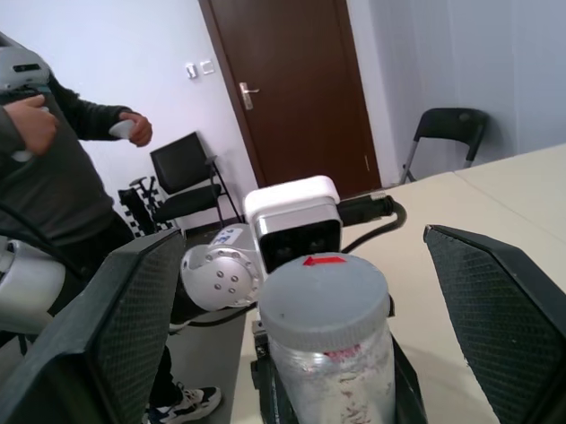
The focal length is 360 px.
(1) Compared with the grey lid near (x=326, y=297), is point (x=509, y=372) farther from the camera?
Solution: no
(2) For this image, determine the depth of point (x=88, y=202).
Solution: ~89.0 centimeters
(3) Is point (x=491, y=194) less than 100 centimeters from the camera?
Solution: yes
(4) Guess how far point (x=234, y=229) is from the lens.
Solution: ~30.0 centimeters
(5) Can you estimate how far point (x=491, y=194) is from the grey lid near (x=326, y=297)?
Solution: ~56.8 centimeters
